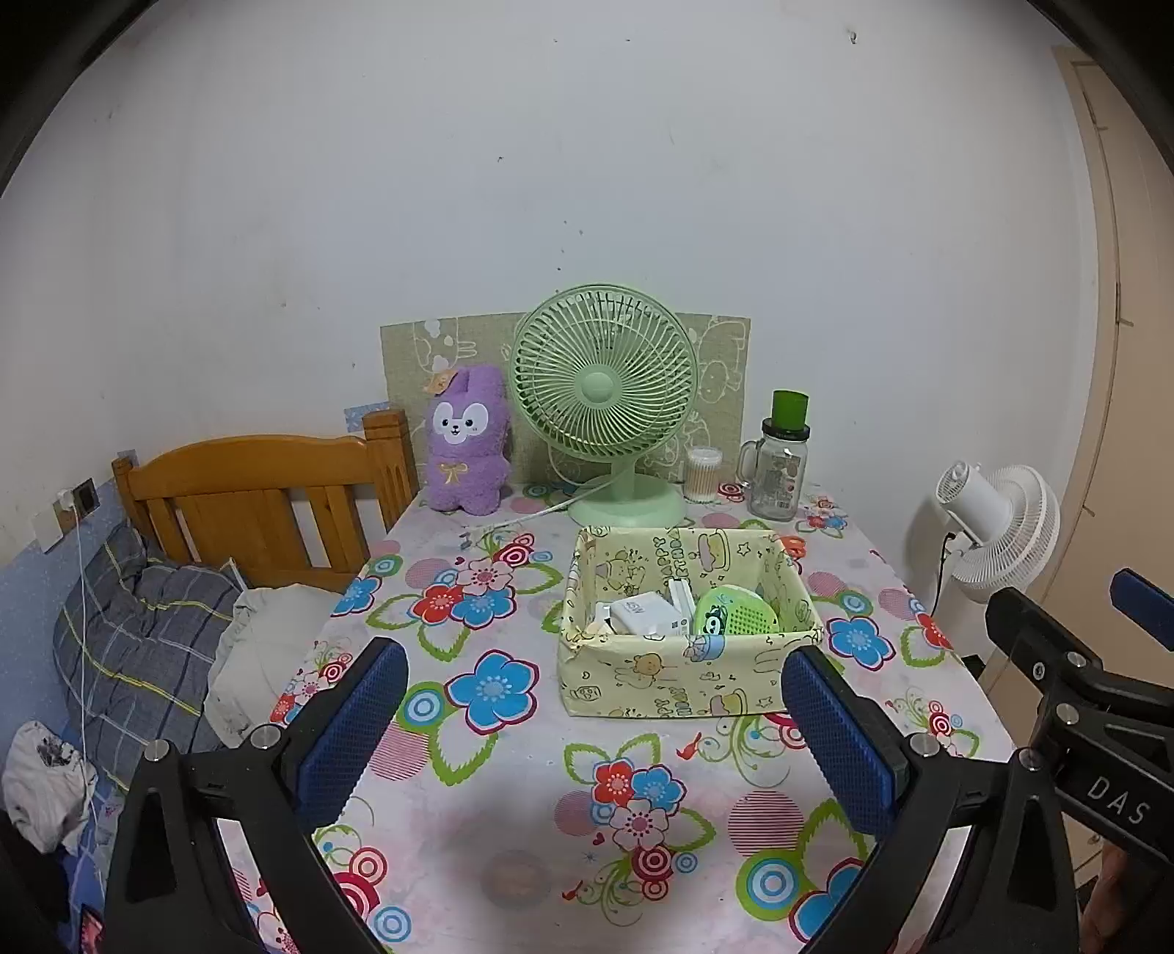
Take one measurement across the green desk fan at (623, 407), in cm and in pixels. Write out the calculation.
Actual span: about 20.9 cm
Opposite edges: (514, 397), (688, 413)
Apparent span = sqrt((688 - 514)^2 + (413 - 397)^2) = 175 px
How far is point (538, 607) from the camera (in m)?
0.484
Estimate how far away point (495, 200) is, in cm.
55.5
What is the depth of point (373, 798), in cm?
26.9
